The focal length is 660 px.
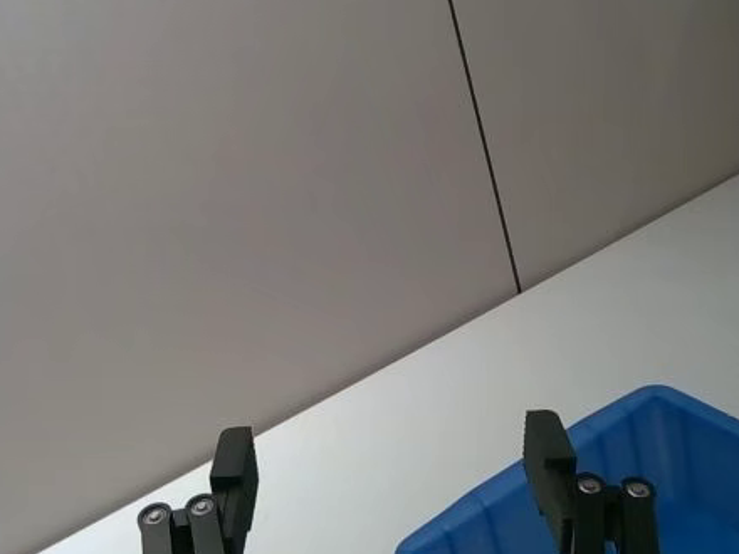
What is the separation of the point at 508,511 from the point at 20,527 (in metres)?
0.358

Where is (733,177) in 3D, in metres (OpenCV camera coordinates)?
(0.422, -0.116, 0.766)

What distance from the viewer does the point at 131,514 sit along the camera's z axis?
0.501 m

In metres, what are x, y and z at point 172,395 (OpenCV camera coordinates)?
(-0.152, 0.090, 0.514)

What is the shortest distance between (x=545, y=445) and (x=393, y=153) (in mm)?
419

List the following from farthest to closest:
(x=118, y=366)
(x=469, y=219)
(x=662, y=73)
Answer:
1. (x=662, y=73)
2. (x=469, y=219)
3. (x=118, y=366)

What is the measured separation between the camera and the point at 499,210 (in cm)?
63.1

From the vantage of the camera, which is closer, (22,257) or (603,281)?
(22,257)

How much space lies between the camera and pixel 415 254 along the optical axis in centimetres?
59.6

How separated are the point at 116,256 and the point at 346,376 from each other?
22.6 centimetres

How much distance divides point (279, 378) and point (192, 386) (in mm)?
74

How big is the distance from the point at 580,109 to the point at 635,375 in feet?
0.915

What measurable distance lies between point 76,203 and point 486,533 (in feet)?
1.088

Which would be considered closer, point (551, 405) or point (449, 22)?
point (551, 405)

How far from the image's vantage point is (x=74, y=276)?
457 millimetres

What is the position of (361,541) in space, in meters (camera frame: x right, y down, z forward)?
(-0.005, 0.163, 0.424)

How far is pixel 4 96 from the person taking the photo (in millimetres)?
418

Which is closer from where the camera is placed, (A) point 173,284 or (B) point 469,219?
(A) point 173,284

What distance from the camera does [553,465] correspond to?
0.554 feet

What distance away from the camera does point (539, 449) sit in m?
0.172

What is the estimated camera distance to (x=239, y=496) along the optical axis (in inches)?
6.66

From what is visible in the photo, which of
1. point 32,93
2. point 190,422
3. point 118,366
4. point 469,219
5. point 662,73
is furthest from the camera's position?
point 662,73

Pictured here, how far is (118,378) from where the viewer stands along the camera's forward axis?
49.0cm
